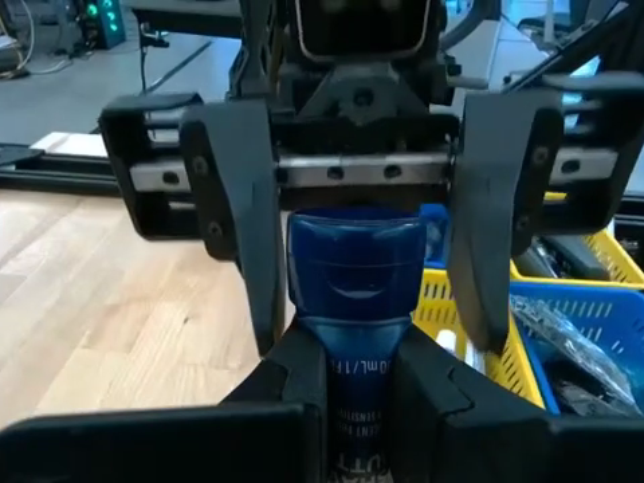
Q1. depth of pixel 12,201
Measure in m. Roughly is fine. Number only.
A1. 0.53

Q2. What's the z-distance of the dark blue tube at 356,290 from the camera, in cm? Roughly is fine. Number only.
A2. 8

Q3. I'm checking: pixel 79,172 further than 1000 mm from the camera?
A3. no

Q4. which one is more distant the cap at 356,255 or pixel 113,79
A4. pixel 113,79

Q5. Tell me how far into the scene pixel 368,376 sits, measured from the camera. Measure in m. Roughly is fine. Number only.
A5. 0.08

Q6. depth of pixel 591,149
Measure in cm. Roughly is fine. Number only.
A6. 15

